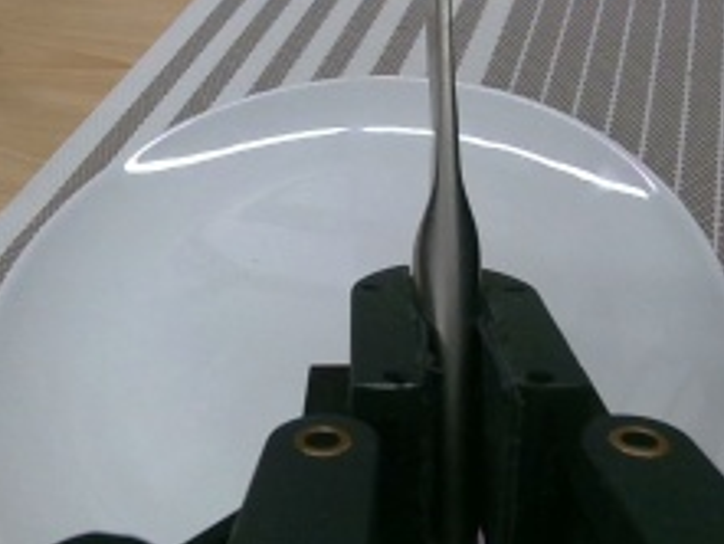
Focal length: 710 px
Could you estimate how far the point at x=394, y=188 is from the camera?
about 9.3 inches

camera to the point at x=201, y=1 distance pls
about 13.5 inches

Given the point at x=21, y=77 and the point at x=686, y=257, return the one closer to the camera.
the point at x=686, y=257

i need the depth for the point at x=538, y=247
about 8.4 inches

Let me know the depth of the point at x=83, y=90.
about 12.0 inches

